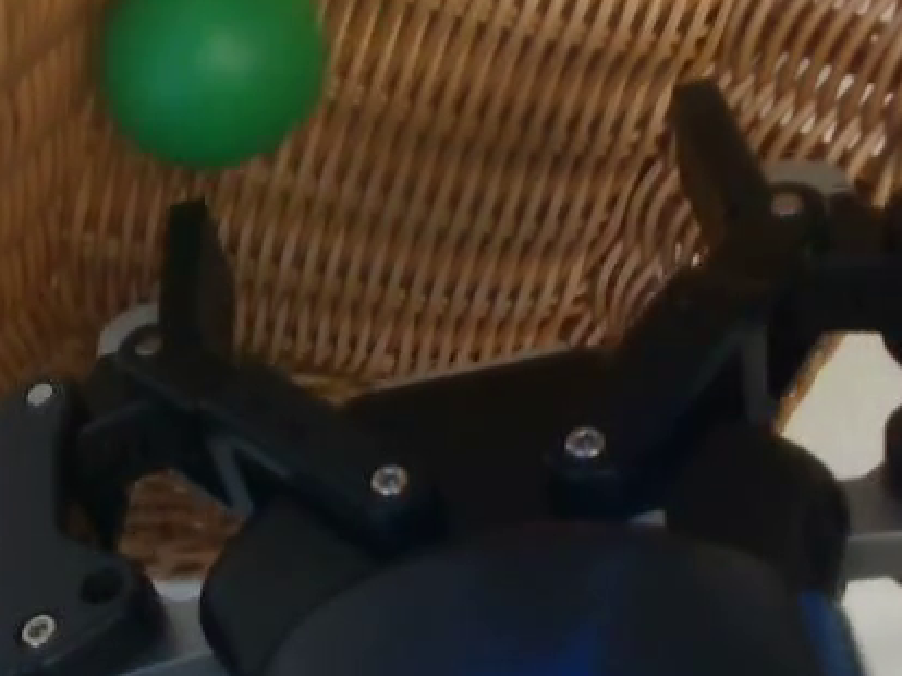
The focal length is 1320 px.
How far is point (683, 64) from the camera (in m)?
0.302
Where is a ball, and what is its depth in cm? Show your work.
Position in the image: (212, 46)
Endpoints: (100, 94), (322, 9)
Span in pixels = √((322 - 100)² + (94 - 9)²) = 238 px
True span ≈ 4.8 cm
Distance = focal length × true span / span in pixels = 1320 × 4.8 / 238 = 26.6 cm
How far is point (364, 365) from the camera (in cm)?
34.1
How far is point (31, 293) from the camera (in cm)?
30.5
